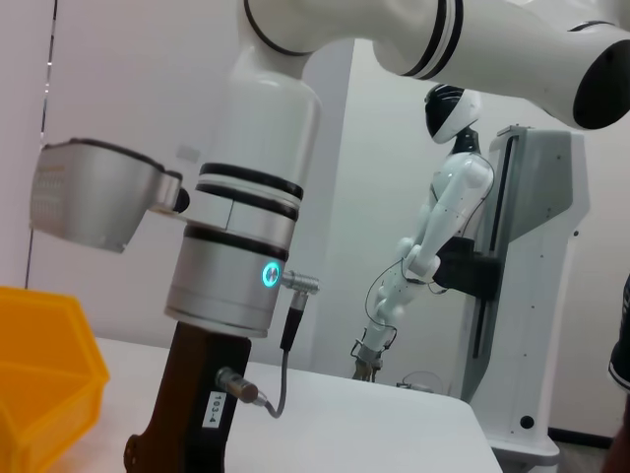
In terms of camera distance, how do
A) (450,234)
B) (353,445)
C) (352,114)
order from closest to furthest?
1. (353,445)
2. (450,234)
3. (352,114)

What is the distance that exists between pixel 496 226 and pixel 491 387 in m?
0.532

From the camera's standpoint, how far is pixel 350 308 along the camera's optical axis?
8.223 ft

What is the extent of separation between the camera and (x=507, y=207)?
1.922 meters

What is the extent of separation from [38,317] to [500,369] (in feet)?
5.755

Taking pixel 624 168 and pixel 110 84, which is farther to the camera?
pixel 624 168

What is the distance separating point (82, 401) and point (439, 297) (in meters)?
1.946

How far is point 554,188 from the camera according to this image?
1.889m

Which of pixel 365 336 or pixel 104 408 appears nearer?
pixel 104 408

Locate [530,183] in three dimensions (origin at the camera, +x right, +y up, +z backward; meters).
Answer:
(0.697, 0.174, -1.897)

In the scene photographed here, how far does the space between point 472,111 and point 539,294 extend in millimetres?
623

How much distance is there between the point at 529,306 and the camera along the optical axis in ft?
6.343

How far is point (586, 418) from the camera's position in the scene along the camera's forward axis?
2.828m

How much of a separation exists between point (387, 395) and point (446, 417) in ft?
0.246

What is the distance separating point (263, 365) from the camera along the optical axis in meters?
0.762

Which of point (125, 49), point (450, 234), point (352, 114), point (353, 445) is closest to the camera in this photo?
point (353, 445)

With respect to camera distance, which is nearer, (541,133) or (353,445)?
(353,445)

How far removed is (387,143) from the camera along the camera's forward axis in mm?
2425

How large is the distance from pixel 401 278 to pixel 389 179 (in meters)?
0.634

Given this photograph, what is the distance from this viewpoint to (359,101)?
246.5 cm

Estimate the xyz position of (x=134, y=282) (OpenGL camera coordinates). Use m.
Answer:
(-0.236, -0.058, -0.816)

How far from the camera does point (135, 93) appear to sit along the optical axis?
0.797 meters

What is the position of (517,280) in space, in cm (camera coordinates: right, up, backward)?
(66.8, -13.1, -192.7)
